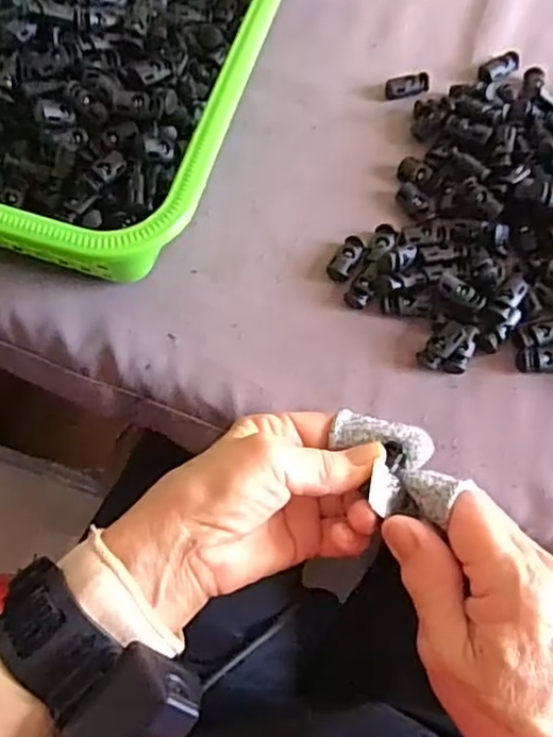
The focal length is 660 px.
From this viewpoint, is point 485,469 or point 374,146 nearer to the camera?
point 485,469

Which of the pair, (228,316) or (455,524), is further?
(228,316)

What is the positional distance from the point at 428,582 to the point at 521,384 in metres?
0.143

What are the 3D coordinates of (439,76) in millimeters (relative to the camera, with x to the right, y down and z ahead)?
(104, -188, 448)

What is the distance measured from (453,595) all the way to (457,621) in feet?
0.033

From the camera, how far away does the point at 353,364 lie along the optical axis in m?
0.359

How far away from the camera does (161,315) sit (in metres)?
0.359

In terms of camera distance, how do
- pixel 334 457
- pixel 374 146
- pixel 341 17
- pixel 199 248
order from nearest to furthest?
pixel 334 457 → pixel 199 248 → pixel 374 146 → pixel 341 17

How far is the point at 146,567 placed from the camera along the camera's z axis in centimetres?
25.7

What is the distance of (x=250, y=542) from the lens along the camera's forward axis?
11.00 inches

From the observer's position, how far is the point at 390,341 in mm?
367

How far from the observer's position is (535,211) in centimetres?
39.4

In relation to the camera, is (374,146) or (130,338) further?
(374,146)

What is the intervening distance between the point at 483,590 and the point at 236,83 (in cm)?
25.4

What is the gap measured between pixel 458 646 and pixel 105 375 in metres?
0.217

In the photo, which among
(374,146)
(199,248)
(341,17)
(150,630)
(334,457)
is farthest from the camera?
(341,17)

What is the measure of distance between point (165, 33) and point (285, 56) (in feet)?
0.282

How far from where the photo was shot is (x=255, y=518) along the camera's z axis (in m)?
0.269

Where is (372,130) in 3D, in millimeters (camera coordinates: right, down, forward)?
(59, -147, 426)

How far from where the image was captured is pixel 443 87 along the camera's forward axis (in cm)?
43.9

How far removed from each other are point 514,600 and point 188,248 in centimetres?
24.8

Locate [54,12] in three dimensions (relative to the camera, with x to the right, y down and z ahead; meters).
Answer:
(-0.123, -0.194, 0.367)

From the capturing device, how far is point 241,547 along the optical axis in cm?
27.5
